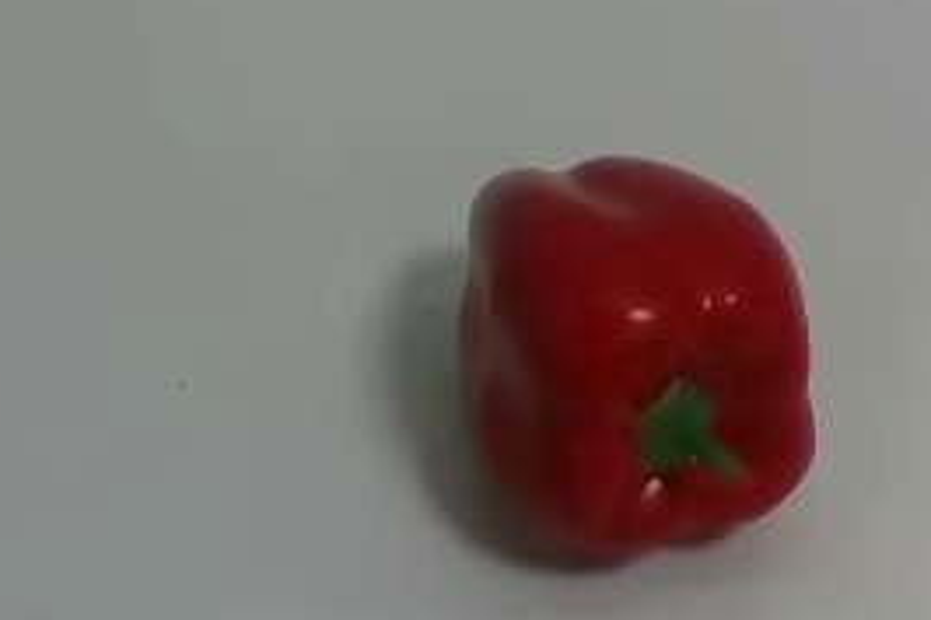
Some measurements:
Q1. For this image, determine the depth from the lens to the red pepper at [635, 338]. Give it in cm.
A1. About 41.9 centimeters from the camera.

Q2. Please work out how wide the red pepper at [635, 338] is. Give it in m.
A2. Best guess: 0.072 meters.

